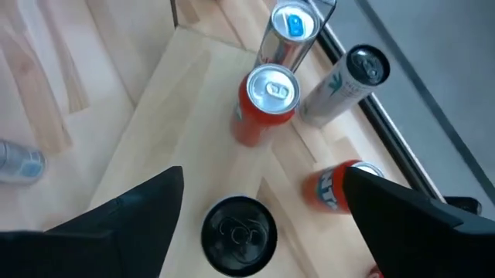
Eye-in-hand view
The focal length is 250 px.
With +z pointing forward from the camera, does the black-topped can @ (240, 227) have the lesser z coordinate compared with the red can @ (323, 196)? yes
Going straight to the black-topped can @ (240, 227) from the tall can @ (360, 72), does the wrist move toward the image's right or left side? left
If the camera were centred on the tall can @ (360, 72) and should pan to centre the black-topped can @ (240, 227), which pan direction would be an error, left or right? right
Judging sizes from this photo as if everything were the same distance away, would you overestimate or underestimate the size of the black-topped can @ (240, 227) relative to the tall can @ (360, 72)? overestimate
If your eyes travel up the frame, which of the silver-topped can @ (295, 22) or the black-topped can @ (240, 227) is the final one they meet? the silver-topped can
